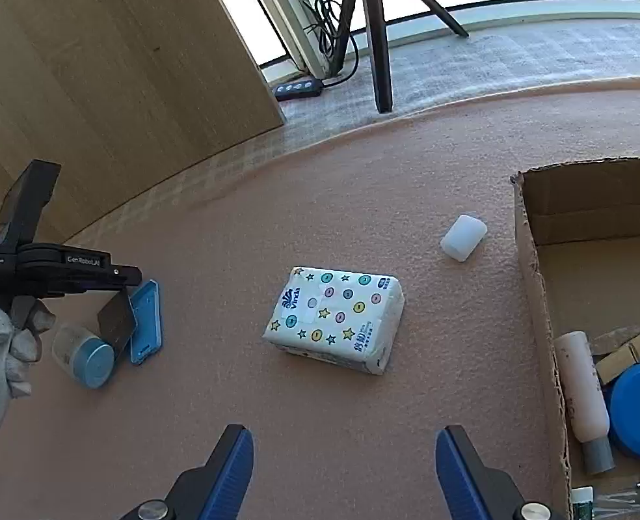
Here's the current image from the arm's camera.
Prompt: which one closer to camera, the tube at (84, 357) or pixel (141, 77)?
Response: the tube at (84, 357)

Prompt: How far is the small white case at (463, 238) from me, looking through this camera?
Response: 0.244 m

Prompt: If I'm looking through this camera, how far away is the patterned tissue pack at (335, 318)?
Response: 0.224 m

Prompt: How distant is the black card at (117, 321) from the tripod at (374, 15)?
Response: 0.376 m

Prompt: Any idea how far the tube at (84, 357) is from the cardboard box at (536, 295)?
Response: 0.332 m

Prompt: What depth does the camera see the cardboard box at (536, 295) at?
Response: 0.155 m

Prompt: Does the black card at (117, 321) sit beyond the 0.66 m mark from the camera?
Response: no

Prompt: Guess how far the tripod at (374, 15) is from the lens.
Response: 0.335 m

